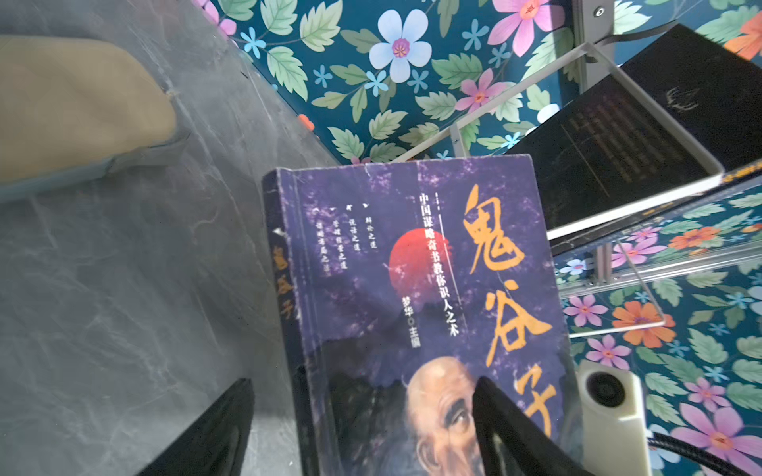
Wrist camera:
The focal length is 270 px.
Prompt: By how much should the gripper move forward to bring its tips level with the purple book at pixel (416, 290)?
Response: 0.043m

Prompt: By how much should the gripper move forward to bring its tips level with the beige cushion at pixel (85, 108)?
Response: 0.123m

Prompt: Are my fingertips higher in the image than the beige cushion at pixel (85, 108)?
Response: no

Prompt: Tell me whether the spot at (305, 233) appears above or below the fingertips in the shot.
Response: above

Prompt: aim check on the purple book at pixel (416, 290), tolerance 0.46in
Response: no

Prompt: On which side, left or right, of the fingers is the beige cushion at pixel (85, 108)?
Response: left

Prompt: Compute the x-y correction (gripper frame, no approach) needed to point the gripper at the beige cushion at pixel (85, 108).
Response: left: 0.171m, then up: 0.083m

